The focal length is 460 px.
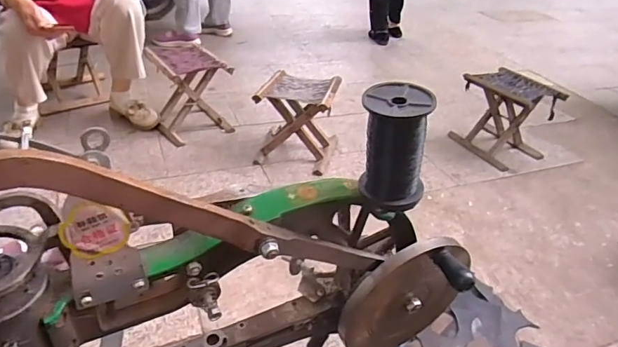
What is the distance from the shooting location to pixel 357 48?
8.515 feet

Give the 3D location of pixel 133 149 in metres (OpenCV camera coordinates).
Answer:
(-0.590, -0.082, 1.581)

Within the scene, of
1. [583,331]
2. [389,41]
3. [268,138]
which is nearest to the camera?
[583,331]

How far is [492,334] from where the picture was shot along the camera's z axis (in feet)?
3.302

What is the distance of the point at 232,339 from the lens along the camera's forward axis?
1.532 ft

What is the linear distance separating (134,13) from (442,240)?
4.468ft

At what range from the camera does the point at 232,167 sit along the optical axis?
1.522 metres

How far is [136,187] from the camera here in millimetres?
291

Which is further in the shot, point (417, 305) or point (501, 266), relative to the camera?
point (501, 266)

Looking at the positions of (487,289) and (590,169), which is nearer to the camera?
(487,289)

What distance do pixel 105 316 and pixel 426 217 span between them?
1.066m

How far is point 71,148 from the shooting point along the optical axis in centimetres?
152.1

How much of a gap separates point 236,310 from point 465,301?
514mm

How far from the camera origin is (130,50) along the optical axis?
154.5 cm

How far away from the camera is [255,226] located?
0.360 metres

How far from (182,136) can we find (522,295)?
1205mm

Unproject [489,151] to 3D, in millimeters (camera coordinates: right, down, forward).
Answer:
(644, -78, 1640)

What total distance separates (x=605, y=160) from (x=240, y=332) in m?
1.590

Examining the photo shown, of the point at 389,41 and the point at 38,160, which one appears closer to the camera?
the point at 38,160

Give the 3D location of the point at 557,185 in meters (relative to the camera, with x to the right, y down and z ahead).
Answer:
(0.823, 0.039, 1.521)

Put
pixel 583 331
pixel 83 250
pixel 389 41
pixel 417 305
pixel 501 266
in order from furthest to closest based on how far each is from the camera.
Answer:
pixel 389 41 → pixel 501 266 → pixel 583 331 → pixel 417 305 → pixel 83 250

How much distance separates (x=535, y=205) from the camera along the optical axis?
4.704ft

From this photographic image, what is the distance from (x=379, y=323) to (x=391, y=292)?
42 mm
